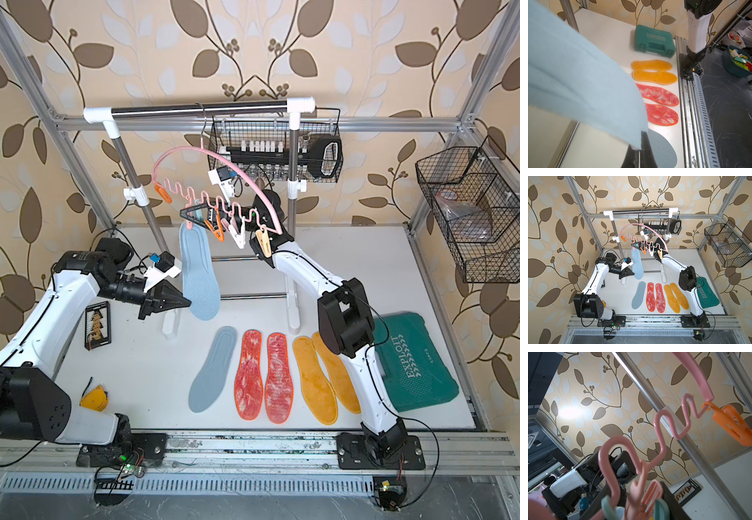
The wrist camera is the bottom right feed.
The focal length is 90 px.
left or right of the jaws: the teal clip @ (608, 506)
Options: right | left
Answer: left
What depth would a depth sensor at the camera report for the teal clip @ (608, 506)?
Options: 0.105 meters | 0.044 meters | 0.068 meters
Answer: 0.068 meters
